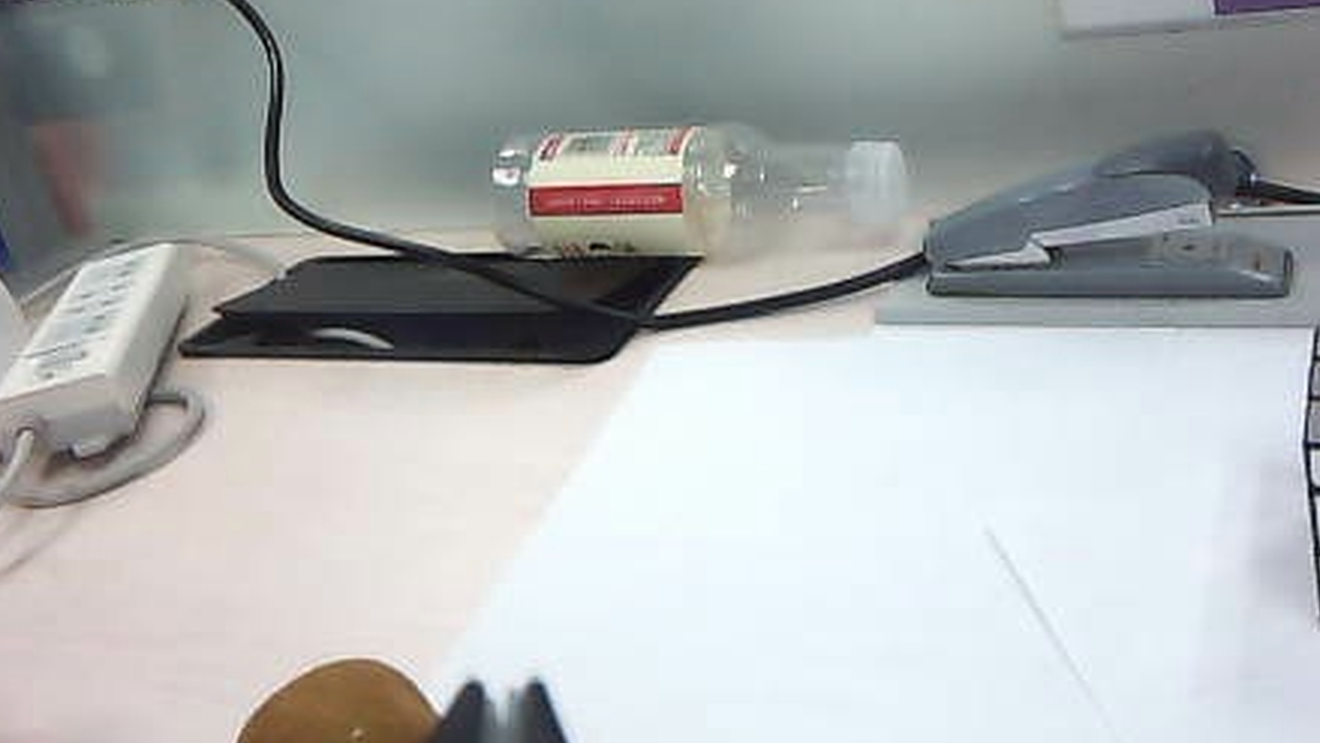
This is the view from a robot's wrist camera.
Input: If the screen darkens row by row starting at the top, which of the plastic bottle at pixel x=720, y=191 or the white power strip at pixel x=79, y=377 goes dark first?
Output: The plastic bottle
Input: A horizontal line sweeps down the photo from the top edge. Which of the grey stapler or the white power strip does it touch first?
Output: The grey stapler
Input: Numbering the items starting from the image's left edge, which gets number 1, the grey stapler or the plastic bottle at pixel x=720, y=191?
Output: The plastic bottle
Input: In a mirror-image copy of the picture, is the white power strip farther right than the plastic bottle at pixel x=720, y=191?
Output: Yes
Input: To drag the white power strip toward the centre of the photo, which way should it be pulled, left or right?
Output: Right
Input: Is the grey stapler lost if only the right half of the frame is kept?
Output: No
